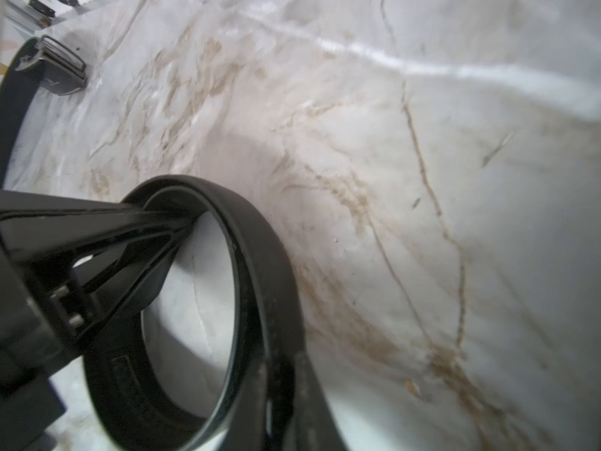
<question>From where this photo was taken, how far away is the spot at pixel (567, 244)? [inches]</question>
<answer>3.4in.</answer>
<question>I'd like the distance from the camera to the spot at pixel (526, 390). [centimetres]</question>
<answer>8.4cm.</answer>
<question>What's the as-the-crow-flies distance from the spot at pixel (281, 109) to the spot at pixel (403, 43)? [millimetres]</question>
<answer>approx 65mm</answer>
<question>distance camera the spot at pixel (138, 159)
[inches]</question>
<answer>7.9in from the camera.</answer>
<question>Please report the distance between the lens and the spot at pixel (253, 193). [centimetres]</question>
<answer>14.2cm or so.</answer>
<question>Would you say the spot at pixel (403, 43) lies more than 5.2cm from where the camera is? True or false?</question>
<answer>true</answer>
